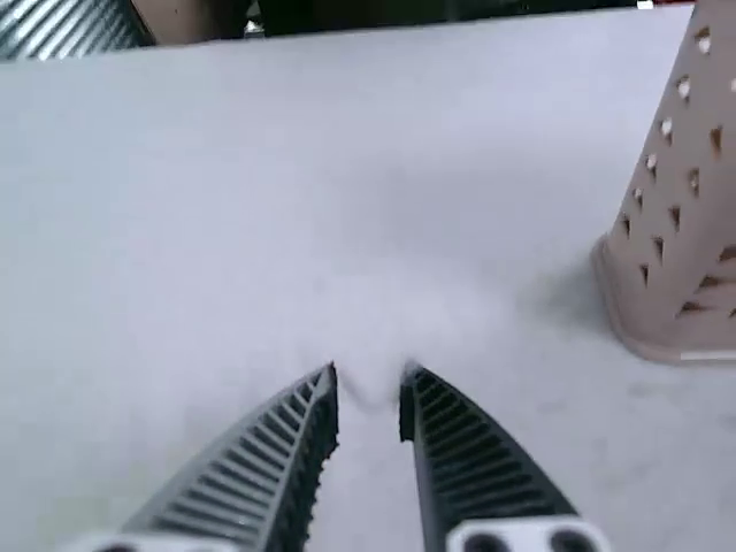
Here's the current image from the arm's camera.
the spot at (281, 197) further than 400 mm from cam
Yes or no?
no
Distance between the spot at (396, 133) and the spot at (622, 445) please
~195 mm
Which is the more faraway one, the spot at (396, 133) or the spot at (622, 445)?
the spot at (396, 133)
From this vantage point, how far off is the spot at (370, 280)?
~248 mm
